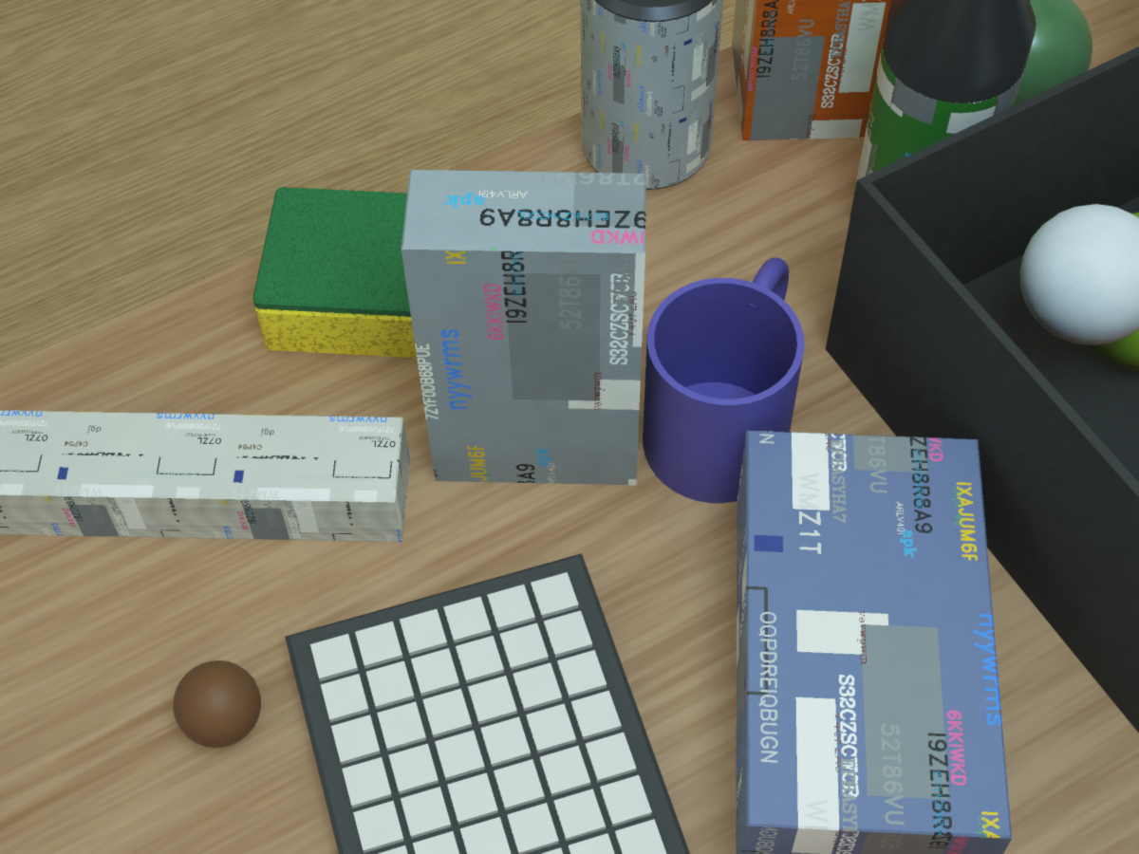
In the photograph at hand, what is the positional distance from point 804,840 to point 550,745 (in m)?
0.11

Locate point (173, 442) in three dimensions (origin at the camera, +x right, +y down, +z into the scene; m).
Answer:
(-0.171, 0.007, 0.759)

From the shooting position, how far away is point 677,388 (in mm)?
720

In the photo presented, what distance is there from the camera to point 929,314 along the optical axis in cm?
72.1

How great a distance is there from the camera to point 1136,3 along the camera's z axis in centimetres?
94.8

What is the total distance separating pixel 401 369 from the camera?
0.82m

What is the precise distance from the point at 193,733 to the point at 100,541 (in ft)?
0.39

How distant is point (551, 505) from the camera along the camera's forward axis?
78.1 cm

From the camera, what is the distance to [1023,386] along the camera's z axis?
2.229 ft

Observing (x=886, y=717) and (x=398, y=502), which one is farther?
(x=398, y=502)

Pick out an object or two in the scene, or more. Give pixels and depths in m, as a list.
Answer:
- mug [718,362]: 0.798 m

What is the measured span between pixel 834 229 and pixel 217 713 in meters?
0.38

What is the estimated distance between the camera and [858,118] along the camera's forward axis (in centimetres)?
88.5

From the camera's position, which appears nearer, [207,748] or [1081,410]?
[207,748]

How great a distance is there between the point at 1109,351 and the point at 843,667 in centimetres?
21.9

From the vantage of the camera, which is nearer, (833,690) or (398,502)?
(833,690)

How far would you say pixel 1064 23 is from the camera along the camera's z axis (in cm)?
85.3

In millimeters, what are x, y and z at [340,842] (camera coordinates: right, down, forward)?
(-89, 161, 684)
